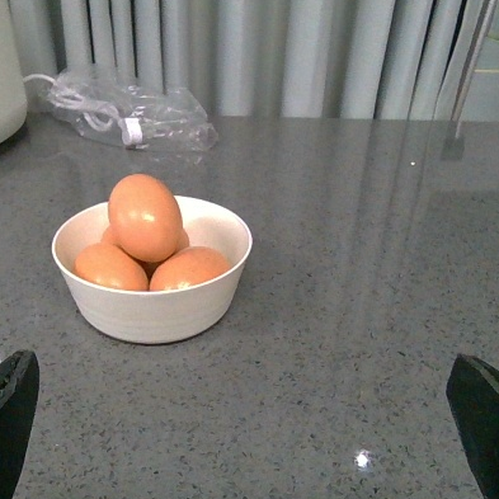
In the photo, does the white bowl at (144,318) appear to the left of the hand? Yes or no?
Yes.

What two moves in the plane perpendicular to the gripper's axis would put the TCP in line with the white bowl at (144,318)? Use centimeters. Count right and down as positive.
[-3.5, 9.6]

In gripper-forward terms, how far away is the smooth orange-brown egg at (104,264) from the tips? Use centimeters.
17.1

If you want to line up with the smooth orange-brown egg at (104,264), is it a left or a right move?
left

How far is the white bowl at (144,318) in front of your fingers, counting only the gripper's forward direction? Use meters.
0.143

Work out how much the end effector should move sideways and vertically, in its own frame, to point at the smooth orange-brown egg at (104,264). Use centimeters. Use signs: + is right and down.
[-5.9, 7.9]

